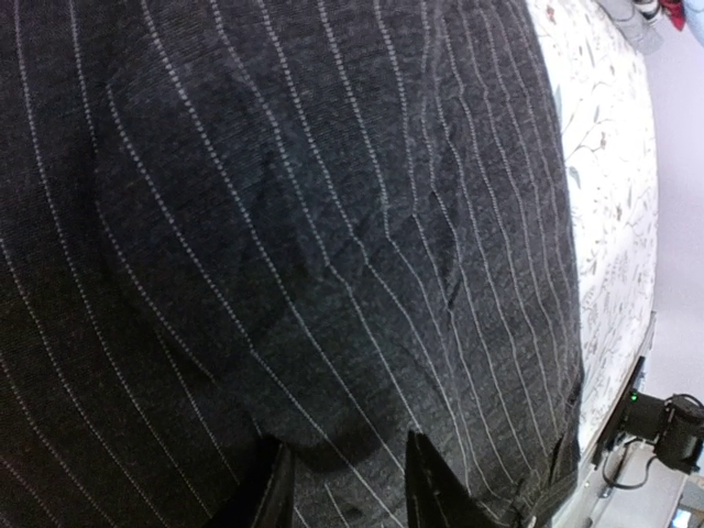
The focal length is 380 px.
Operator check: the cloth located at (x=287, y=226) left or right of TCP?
Left
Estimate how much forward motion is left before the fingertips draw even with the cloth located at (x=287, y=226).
1.3 cm
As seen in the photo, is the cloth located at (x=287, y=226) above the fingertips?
Yes
